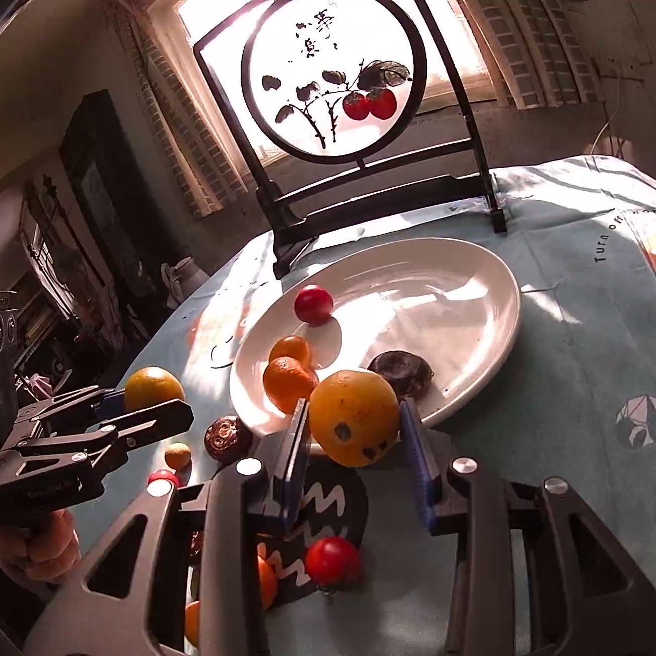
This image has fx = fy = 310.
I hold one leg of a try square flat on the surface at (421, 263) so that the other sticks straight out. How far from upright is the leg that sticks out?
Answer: 32 deg
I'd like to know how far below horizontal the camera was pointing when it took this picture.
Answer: 31 deg
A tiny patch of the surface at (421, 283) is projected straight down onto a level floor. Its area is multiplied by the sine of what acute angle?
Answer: 81 deg
